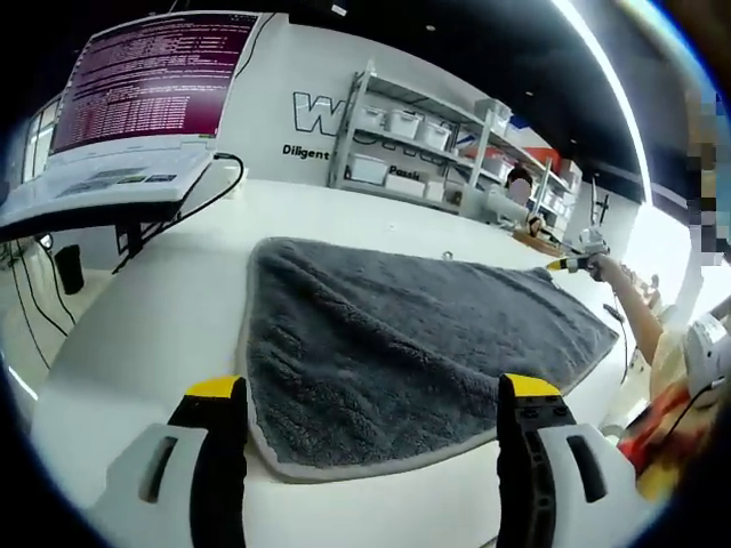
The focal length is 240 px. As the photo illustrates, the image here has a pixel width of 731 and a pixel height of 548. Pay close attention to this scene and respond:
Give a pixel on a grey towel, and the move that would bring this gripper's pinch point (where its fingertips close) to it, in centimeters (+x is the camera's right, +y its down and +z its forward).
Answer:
(400, 343), offset (2.7, 0.5, 6.1)

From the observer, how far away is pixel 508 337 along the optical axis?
0.812 feet

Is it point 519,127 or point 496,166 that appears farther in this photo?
point 519,127

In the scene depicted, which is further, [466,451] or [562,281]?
[562,281]

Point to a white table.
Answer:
(171,297)

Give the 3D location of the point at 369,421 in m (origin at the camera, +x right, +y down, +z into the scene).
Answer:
(0.000, 0.089, 0.125)

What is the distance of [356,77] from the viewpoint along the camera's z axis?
2085 mm

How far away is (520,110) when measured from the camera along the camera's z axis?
266.7 centimetres

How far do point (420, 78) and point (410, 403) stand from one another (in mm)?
3400

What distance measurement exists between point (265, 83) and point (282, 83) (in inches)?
7.65

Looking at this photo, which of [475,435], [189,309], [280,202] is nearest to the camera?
[475,435]

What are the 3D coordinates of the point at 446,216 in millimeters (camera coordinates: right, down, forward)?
(394, -294, 1183)

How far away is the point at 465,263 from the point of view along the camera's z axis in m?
0.48

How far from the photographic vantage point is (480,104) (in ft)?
7.89

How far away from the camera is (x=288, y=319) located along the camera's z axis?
193mm

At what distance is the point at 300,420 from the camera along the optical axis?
116 millimetres

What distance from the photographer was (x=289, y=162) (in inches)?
93.89

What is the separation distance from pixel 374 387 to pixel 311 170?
274.7 cm

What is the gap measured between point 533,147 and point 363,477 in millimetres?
5121
